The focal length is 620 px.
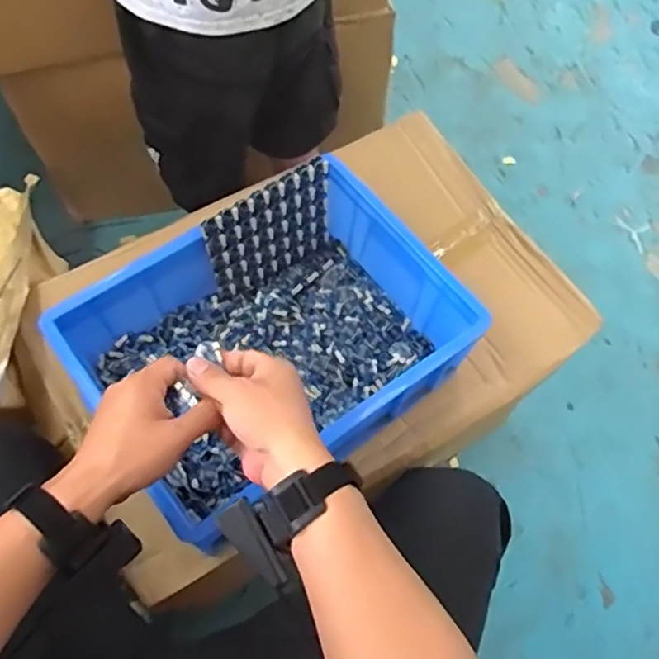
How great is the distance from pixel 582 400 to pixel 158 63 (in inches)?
37.34

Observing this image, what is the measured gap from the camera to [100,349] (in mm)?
751

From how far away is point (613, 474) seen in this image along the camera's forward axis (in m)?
1.16

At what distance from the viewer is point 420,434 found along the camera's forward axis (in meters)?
0.76

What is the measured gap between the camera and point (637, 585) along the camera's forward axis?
107.2cm

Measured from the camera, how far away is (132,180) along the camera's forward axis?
4.293 ft

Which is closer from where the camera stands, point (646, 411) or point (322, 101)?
point (322, 101)

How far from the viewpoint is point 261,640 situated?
56.9cm

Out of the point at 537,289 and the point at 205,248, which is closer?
the point at 205,248

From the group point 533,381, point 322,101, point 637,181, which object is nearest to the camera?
point 533,381

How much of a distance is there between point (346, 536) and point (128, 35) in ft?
2.21

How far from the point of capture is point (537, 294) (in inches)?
33.28

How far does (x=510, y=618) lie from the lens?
1.06 metres

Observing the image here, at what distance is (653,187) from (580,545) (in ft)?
2.76

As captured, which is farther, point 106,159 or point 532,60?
point 532,60

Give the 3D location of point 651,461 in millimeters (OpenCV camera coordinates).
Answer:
(607, 249, 1169)

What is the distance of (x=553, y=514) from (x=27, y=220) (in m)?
0.99

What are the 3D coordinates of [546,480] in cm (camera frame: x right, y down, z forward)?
(40.5, 28.2, 115.7)

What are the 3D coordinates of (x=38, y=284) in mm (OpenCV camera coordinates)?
(-378, -58, 803)

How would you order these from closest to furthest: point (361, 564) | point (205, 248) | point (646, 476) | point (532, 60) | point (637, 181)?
point (361, 564), point (205, 248), point (646, 476), point (637, 181), point (532, 60)

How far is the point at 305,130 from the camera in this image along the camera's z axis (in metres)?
1.08

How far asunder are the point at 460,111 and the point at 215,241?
41.10 inches

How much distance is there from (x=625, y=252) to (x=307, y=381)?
965 mm
